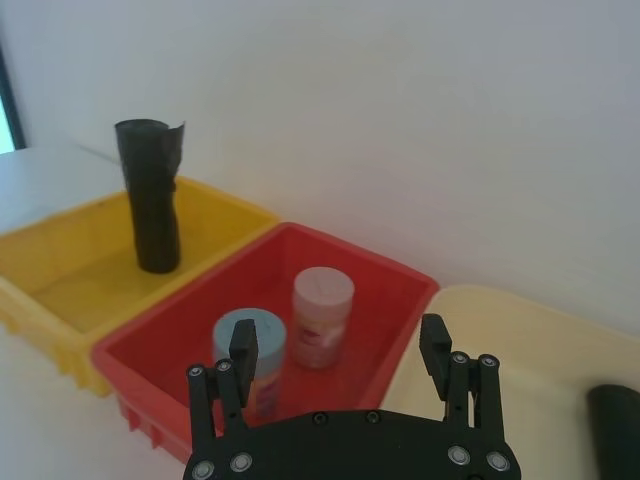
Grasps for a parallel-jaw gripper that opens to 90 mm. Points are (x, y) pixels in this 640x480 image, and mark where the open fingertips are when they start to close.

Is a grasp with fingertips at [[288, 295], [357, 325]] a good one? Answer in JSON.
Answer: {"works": true}

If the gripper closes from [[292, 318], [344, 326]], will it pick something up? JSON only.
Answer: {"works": false, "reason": "too_narrow"}

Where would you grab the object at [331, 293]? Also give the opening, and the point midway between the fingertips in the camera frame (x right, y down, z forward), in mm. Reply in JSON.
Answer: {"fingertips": [[279, 304], [360, 318]], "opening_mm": 71, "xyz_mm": [0, 63, 344]}

